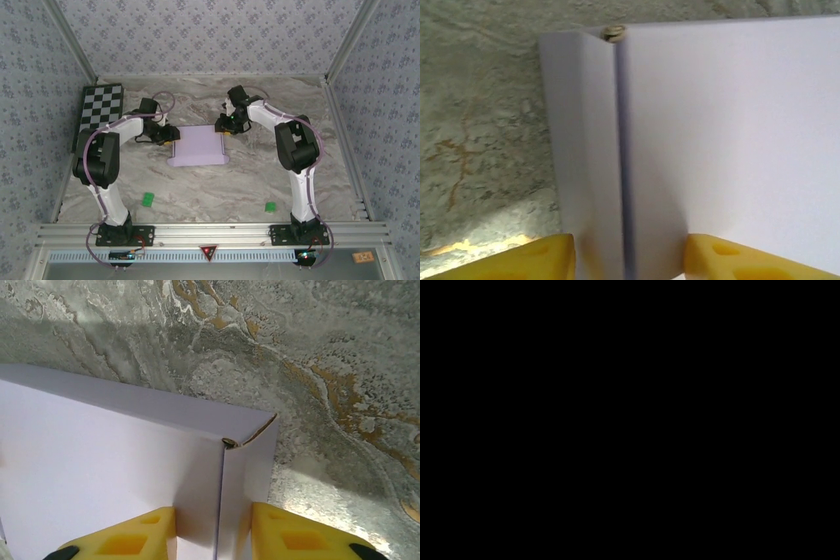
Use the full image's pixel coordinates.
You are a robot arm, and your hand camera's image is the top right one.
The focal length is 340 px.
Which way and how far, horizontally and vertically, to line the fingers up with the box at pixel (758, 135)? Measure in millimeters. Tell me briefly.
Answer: Correction is 38 mm right and 27 mm up.
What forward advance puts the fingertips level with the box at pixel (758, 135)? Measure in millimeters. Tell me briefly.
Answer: It's 20 mm.
